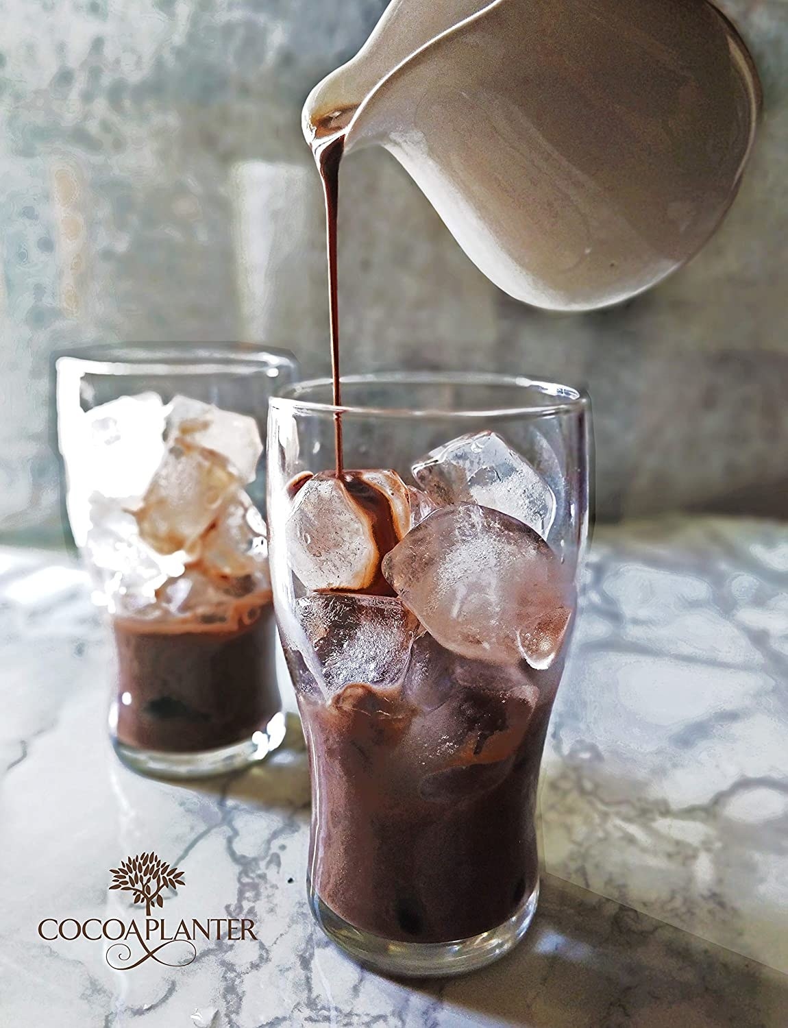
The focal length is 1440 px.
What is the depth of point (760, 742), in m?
0.46
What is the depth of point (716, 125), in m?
0.34
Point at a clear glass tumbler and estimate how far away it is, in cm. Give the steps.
Position in the image: (424, 649)
Edge pixels: (420, 974), (428, 377)
Apparent size = √((428 - 420)² + (974 - 377)²) = 597 px
True size ≈ 13.9 cm
Depth = focal length · true size / apparent size = 1440 · 13.9 / 597 = 33.5 cm
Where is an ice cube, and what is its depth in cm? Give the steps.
Position in the image: (484, 586)
Edge pixels: (403, 539), (564, 635)
Apparent size = √((564 - 403)² + (635 - 539)²) = 187 px
True size ≈ 4.2 cm
Depth = focal length · true size / apparent size = 1440 · 4.2 / 187 = 32.3 cm
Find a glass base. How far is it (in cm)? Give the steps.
Position in the image: (425, 952)
Edge pixels: (329, 937), (516, 944)
Apparent size = √((516 - 329)² + (944 - 937)²) = 187 px
True size ≈ 4.5 cm
Depth = focal length · true size / apparent size = 1440 · 4.5 / 187 = 34.7 cm
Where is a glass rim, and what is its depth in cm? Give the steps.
Position in the image: (438, 377)
Edge pixels: (275, 396), (586, 396)
Apparent size = 586 - 275 = 311 px
True size ≈ 7.7 cm
Depth = focal length · true size / apparent size = 1440 · 7.7 / 311 = 35.7 cm
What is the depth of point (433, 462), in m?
0.35
